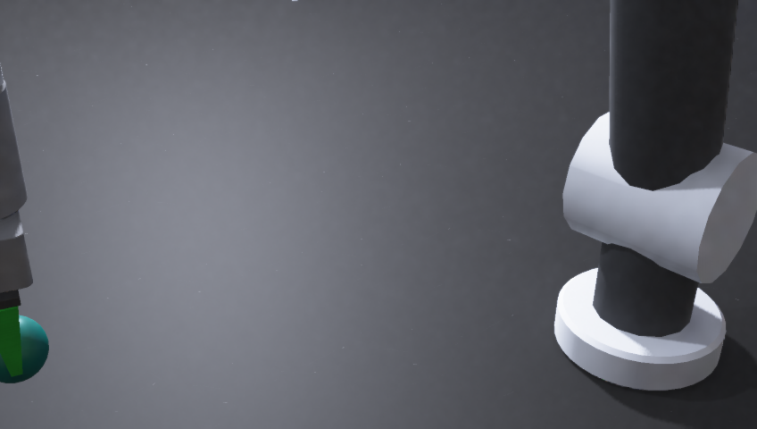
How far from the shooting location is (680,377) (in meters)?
0.698

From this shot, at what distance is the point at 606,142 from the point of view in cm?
67.4

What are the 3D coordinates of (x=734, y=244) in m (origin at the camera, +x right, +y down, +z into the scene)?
(0.278, 0.023, 0.684)

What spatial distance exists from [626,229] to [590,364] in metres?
0.123

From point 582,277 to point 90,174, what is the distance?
23.10 inches

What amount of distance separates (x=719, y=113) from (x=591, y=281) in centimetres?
21.9

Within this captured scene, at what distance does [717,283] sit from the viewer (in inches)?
33.08

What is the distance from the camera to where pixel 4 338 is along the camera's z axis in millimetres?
498

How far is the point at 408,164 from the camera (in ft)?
3.478

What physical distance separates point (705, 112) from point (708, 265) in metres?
0.124

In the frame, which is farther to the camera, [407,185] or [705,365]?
[407,185]

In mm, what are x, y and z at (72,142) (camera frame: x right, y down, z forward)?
(-387, -91, 1109)

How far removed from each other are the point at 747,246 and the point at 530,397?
34.5cm

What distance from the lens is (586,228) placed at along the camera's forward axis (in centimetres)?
70.2

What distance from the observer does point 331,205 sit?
3.187ft

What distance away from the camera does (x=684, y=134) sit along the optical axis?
60.6 cm

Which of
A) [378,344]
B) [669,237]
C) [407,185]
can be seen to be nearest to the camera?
[669,237]

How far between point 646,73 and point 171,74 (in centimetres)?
88.8

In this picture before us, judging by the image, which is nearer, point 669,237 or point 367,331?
point 669,237

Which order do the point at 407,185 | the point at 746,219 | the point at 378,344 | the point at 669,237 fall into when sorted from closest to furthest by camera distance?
the point at 669,237, the point at 746,219, the point at 378,344, the point at 407,185

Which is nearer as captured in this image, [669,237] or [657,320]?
[669,237]

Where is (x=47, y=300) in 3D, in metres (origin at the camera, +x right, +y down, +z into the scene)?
(-0.307, 0.080, 0.812)

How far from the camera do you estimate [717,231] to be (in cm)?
64.2
